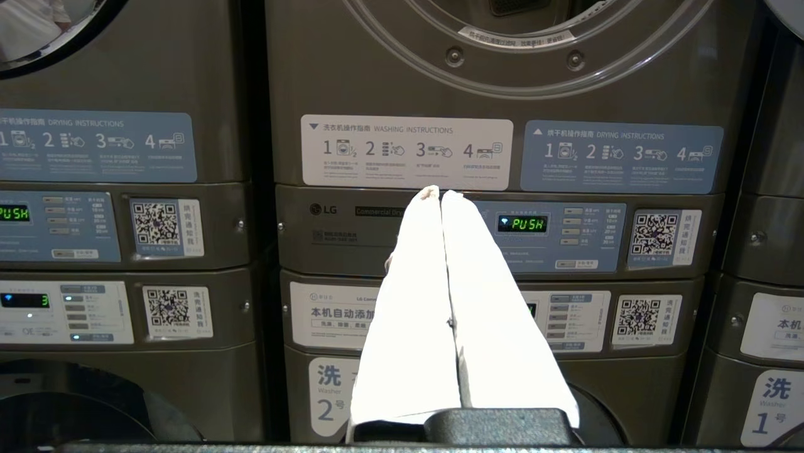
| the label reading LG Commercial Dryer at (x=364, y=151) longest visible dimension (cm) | 28.5 |
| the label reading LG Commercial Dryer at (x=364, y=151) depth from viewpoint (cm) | 56.1 |
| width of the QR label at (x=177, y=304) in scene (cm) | 9.7 |
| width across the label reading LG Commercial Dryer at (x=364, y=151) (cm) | 9.4 |
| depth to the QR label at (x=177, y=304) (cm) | 62.7 |
